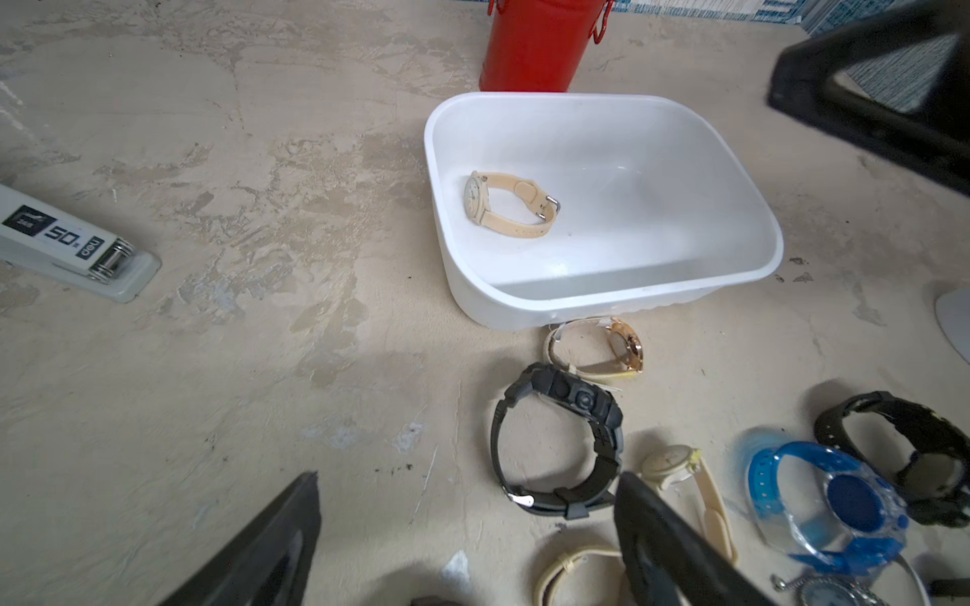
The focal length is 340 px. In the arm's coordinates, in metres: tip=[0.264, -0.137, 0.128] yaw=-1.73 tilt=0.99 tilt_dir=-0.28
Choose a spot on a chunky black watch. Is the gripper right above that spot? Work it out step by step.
Chunky black watch: at (584, 398)
Where the gripper would land: (434, 490)
Error right in the picture ≈ 0.071 m
Error up in the picture ≈ 0.038 m
Picture right, in the arm's axes = (cos(yaw), sin(yaw)) = (cos(-1.73), sin(-1.73)) = (-0.159, -0.987)
Picture up, in the arm's axes = (-sin(yaw), cos(yaw)) = (0.987, -0.159)
Move = error right × picture right + error up × picture up = 0.071 × (-0.159, -0.987) + 0.038 × (0.987, -0.159) = (0.026, -0.076) m
Goal = tip + move = (0.264, -0.137) + (0.026, -0.076) = (0.290, -0.213) m
Length of the move = √(0.026² + (-0.076)²) = 0.080 m
Lined up (within 0.02 m)? 0.080 ≥ 0.02, so no
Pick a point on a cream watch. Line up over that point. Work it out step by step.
Cream watch: at (540, 203)
Where the gripper would land: (434, 490)
Error right in the picture ≈ 0.078 m
Error up in the picture ≈ 0.194 m
Picture right, in the arm's axes = (cos(yaw), sin(yaw)) = (cos(-1.73), sin(-1.73)) = (-0.159, -0.987)
Picture up, in the arm's axes = (-sin(yaw), cos(yaw)) = (0.987, -0.159)
Move = error right × picture right + error up × picture up = 0.078 × (-0.159, -0.987) + 0.194 × (0.987, -0.159) = (0.179, -0.108) m
Goal = tip + move = (0.264, -0.137) + (0.179, -0.108) = (0.443, -0.245) m
Length of the move = √(0.179² + (-0.108)²) = 0.209 m
Lined up before moving (within 0.02 m)? 0.209 ≥ 0.02, so no
